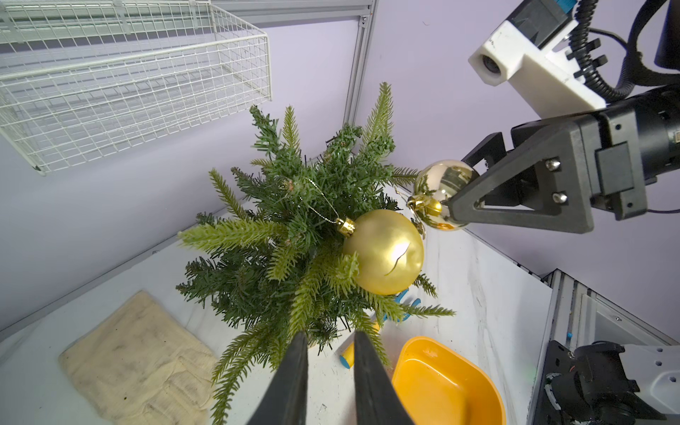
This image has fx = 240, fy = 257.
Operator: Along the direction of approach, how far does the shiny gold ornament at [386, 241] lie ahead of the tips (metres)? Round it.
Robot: The approach-axis offset between the TCP and the shiny gold ornament at [386, 241] is 0.07 m.
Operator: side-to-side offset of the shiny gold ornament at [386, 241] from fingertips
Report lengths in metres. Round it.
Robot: The TCP must translate sideways to align with the shiny gold ornament at [386, 241], by 0.03 m to the right.
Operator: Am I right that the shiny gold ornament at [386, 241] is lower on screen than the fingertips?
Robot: No.
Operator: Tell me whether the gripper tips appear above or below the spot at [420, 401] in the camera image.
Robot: The gripper tips appear above the spot at [420, 401] in the camera image.
